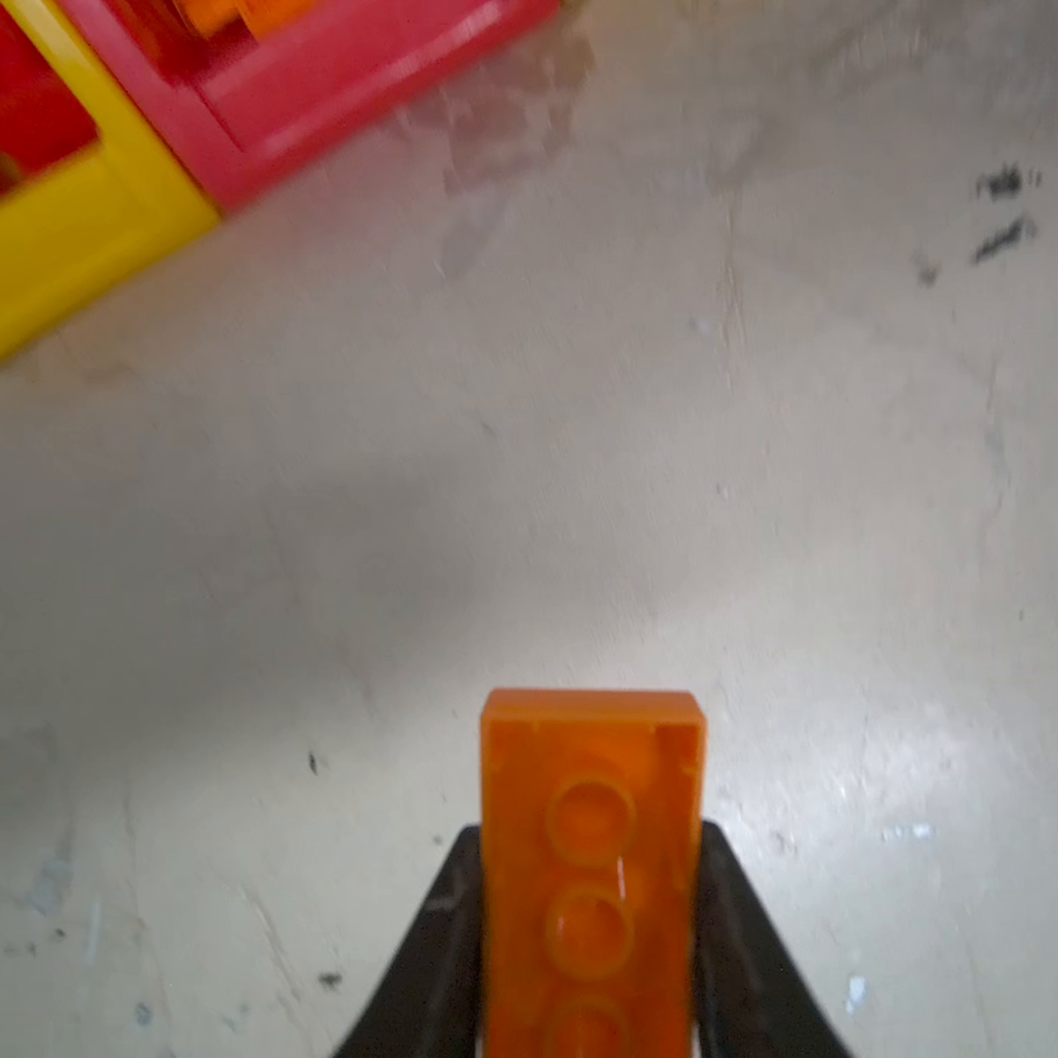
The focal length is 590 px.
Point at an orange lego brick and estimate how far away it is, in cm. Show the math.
Pixel: (591, 758)
Edge pixels: (483, 873), (696, 873)
Apparent span = 696 - 483 = 213 px
Actual span ~ 2.6 cm
Distance = focal length * actual span / apparent span = 590 * 2.6 / 213 = 7.2 cm
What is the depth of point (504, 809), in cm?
7.2
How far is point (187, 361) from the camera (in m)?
0.206
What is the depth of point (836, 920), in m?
0.186
